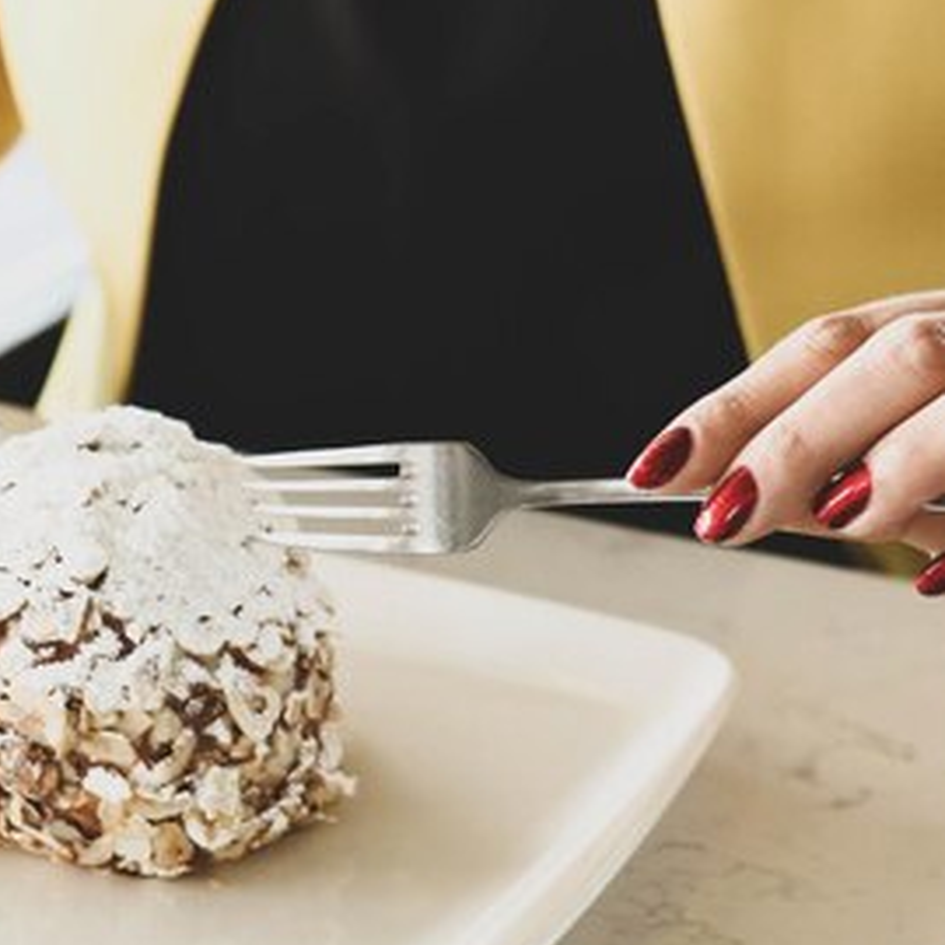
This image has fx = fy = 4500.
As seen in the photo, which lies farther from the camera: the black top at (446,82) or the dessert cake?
the black top
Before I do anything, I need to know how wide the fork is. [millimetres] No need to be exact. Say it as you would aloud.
twenty-four millimetres
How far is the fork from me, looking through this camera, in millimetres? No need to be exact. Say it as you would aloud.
nine hundred sixty-five millimetres
